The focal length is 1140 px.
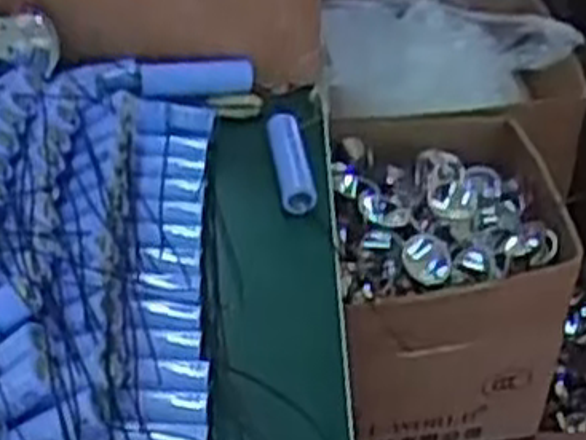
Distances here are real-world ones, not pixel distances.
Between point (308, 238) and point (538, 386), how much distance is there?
1.708ft

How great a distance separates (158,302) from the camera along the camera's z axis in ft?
1.684

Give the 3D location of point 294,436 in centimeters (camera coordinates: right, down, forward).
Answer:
(0.1, 8.8, 45.7)

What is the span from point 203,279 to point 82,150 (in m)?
0.085

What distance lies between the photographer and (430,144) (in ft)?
3.374

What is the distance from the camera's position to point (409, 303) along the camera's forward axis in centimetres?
87.8

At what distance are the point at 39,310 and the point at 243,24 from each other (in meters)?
0.237

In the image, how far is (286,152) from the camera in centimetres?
59.2

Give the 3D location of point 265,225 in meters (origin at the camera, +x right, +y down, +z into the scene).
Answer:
(-0.014, 0.003, 0.580)

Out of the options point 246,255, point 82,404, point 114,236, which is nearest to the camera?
point 82,404

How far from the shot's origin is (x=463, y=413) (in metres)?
1.020

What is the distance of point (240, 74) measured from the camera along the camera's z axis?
0.640 meters

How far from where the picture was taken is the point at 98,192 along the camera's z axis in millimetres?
517

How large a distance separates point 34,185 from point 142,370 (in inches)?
3.89

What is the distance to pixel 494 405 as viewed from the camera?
3.354ft

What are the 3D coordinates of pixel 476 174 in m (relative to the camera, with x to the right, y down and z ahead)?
(0.164, -0.040, 1.031)

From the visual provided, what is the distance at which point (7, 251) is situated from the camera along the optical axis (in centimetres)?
48.2

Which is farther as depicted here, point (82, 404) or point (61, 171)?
point (61, 171)

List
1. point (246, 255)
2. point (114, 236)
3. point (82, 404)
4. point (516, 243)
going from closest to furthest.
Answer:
1. point (82, 404)
2. point (114, 236)
3. point (246, 255)
4. point (516, 243)

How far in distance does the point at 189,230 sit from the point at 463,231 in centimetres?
44.4

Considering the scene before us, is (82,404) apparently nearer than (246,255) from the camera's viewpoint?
Yes

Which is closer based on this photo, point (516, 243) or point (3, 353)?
point (3, 353)

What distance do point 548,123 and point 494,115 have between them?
0.335 feet
